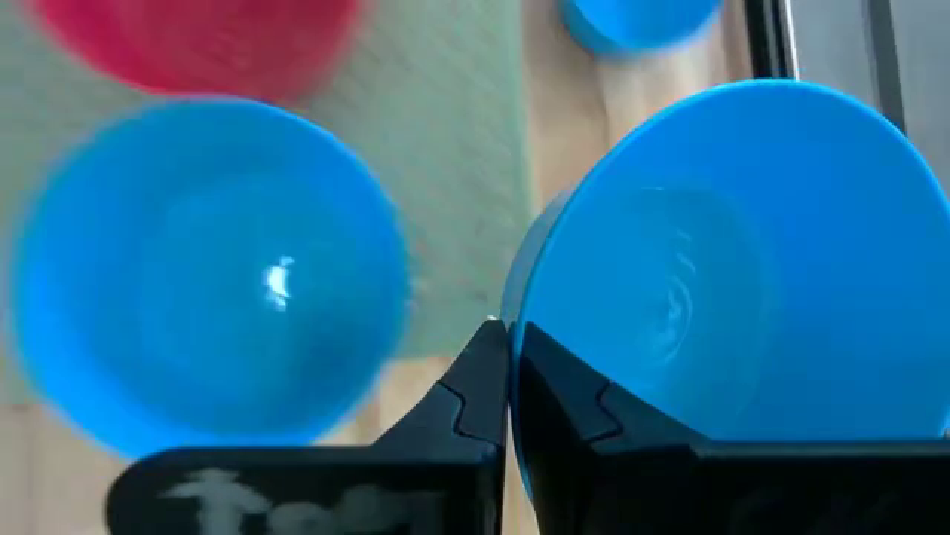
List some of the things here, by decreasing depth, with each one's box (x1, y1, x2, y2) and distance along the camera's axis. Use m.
1. black metal stove: [745, 0, 950, 189]; 1.426 m
2. green mat: [0, 0, 531, 357]; 0.350 m
3. red plastic bowl: [28, 0, 364, 101]; 0.202 m
4. blue cup: [13, 98, 408, 458]; 0.187 m
5. blue cup: [502, 80, 950, 441]; 0.156 m

